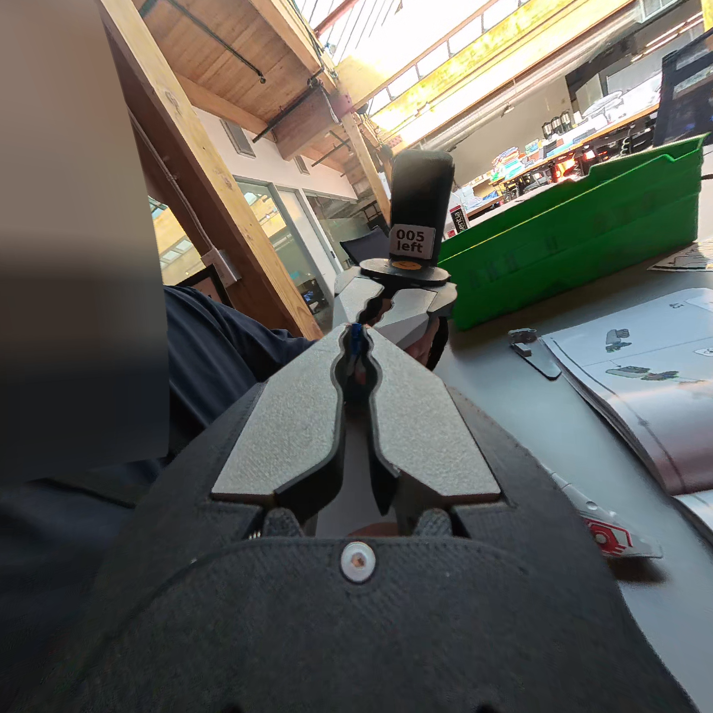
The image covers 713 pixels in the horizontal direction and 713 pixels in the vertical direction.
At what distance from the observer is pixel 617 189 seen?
1.031 feet

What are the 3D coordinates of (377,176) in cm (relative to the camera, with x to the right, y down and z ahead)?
(32.8, -286.7, 476.6)

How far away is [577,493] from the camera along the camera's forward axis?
0.147m

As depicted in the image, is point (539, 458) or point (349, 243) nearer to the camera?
point (539, 458)

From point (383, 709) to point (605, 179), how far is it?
0.639 meters

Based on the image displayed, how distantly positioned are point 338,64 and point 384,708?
19.431 ft

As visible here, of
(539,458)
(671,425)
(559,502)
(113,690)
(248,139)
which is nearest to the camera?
(113,690)

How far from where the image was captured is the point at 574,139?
3.721m

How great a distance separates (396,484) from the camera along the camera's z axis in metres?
0.069

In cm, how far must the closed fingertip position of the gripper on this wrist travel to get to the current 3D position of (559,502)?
10.9

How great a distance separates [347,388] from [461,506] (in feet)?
0.983

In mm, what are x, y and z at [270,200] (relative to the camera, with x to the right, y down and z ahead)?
(-1281, -2337, 4477)

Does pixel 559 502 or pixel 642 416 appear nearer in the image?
pixel 559 502

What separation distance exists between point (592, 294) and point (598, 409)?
0.684ft

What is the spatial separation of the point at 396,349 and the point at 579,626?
8.4cm

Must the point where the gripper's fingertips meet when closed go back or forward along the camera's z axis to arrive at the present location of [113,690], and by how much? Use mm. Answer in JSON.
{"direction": "back", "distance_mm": 115}

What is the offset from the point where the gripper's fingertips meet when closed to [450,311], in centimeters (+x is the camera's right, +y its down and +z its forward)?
(6.6, -1.8, 5.6)

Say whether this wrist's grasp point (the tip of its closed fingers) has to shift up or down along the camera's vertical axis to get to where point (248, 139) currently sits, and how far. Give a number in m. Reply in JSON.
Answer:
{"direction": "up", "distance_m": 2.926}

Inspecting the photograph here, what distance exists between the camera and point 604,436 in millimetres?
182

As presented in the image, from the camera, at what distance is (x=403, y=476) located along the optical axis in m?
0.068

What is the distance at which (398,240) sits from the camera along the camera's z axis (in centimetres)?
26.2

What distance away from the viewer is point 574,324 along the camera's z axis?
30.3cm

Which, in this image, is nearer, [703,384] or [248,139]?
[703,384]

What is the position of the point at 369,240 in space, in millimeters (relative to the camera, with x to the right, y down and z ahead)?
(63, -577, 1483)

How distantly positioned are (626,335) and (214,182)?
1076 mm

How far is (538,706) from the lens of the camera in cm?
3.7

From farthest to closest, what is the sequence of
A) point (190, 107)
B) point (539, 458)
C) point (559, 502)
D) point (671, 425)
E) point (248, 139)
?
point (248, 139) → point (190, 107) → point (539, 458) → point (671, 425) → point (559, 502)
